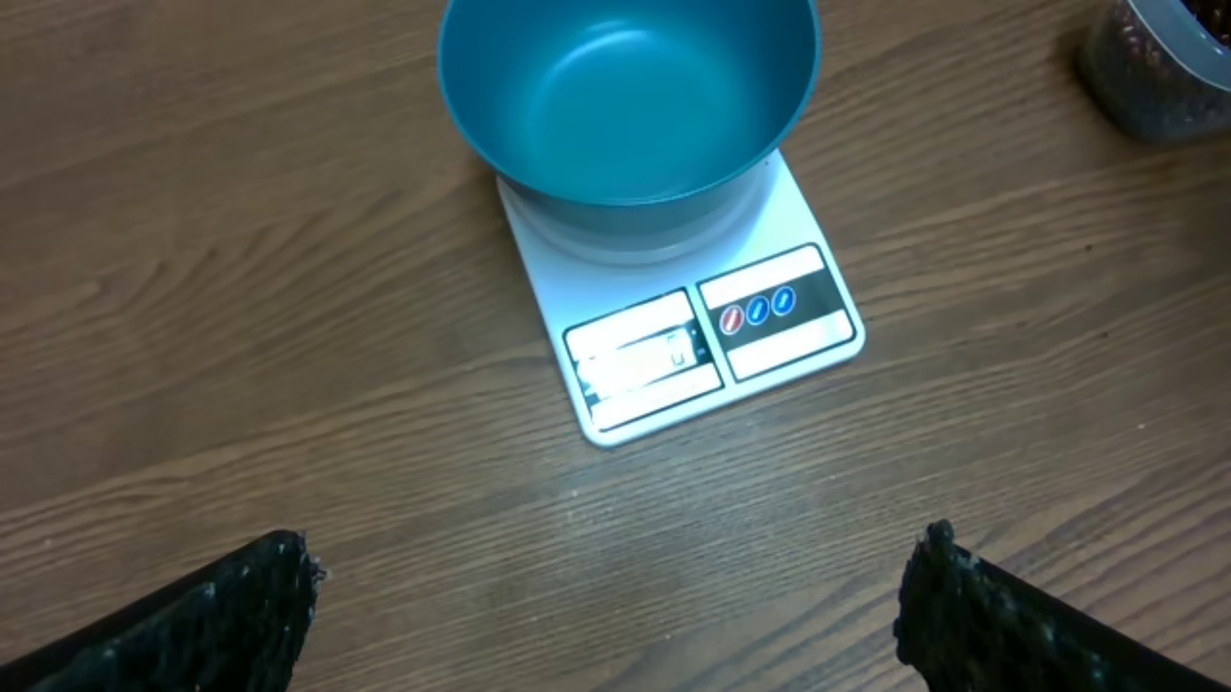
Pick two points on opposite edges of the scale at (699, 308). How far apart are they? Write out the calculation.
True size ≈ 15.3 cm
Opposite edges: (542, 318), (819, 223)
Size in the image = √((819 - 542)² + (318 - 223)²) = 293 px
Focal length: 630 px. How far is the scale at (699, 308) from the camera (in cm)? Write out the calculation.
Depth = focal length · true size / size in the image = 630 · 15.3 / 293 = 32.9 cm
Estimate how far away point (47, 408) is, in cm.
33.9
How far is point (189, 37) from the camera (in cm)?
41.6
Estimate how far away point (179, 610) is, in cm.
6.8
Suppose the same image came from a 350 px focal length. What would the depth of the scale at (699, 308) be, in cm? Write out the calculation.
Depth = focal length · true size / size in the image = 350 · 15.3 / 293 = 18.3 cm
